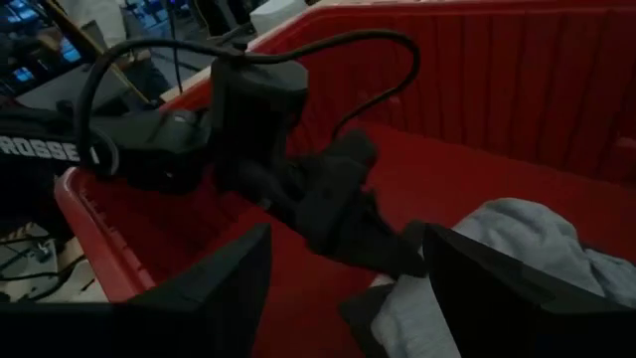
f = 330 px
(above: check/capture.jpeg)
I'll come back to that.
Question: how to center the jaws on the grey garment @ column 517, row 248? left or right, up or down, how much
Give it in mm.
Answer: right: 138, down: 78

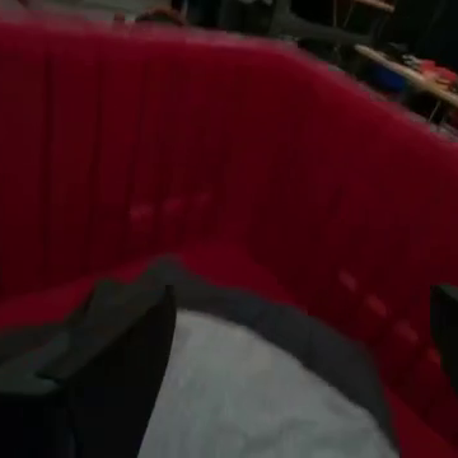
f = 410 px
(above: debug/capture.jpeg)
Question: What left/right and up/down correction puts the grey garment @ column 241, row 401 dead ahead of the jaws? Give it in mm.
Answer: left: 24, down: 88

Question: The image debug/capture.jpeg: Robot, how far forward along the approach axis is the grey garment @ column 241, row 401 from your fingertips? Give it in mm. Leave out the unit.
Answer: 62

